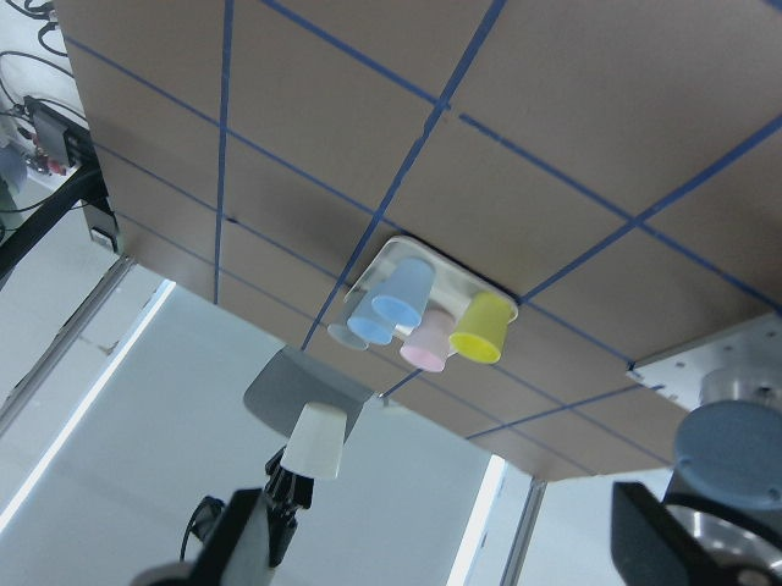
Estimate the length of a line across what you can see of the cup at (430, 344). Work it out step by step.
True size ~ 10.4 cm
Opposite edges: (417, 366), (449, 315)
Size in the image = sqrt((449 - 417)**2 + (366 - 315)**2) = 60 px
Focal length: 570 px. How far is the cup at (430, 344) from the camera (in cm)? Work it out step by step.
Depth = focal length * true size / size in the image = 570 * 10.4 / 60 = 98.8 cm
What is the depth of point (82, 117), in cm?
110.3
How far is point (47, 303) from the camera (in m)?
2.378
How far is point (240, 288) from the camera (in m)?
1.241
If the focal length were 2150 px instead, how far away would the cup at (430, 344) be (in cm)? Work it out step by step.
Depth = focal length * true size / size in the image = 2150 * 10.4 / 60 = 372.7 cm
